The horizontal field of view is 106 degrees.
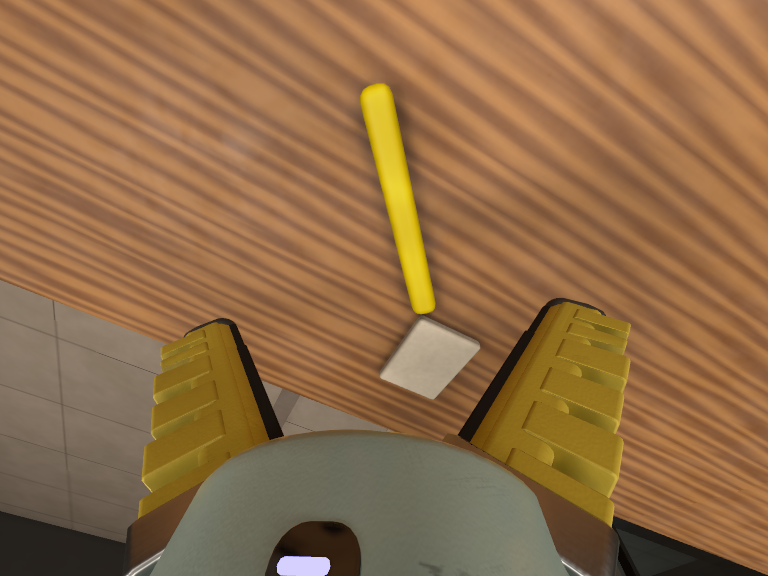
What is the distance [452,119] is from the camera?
20.3 centimetres

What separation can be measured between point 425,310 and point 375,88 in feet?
0.558

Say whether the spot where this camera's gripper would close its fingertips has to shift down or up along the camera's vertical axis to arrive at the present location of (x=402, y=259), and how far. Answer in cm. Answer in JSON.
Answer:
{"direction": "up", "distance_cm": 4.4}

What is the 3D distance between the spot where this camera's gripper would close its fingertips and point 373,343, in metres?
0.194

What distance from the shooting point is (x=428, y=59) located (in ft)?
0.617

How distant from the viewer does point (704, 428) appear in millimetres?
340

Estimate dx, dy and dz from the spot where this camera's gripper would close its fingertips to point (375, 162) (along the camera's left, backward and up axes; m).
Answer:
(0.007, -0.092, 0.110)

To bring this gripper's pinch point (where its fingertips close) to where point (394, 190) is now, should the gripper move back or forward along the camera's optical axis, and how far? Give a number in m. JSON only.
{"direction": "forward", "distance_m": 0.095}

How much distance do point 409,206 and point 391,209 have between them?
0.014 metres

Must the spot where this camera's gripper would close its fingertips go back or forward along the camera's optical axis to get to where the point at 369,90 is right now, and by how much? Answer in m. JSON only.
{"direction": "forward", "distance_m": 0.068}

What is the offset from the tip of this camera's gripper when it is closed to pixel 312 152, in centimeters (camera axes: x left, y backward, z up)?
(5.4, -10.3, 12.2)

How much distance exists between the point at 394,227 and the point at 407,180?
0.036m

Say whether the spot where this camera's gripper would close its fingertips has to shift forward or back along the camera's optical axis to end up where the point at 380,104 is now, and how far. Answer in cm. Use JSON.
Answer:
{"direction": "forward", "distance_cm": 7.0}

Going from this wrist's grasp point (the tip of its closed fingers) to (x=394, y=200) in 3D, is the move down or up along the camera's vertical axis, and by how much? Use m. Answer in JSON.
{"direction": "up", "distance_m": 0.085}

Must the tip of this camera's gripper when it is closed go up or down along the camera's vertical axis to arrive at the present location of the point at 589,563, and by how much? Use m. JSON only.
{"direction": "down", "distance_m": 0.016}

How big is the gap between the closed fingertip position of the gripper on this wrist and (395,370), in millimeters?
202

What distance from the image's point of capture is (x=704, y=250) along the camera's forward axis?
0.238 metres

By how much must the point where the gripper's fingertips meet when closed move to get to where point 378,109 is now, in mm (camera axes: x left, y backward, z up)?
(4, -71, 135)

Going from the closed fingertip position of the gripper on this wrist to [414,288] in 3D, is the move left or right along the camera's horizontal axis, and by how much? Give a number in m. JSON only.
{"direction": "right", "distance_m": 0.025}

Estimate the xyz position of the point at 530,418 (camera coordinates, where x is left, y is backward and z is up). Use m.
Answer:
(-0.030, -0.061, -0.027)
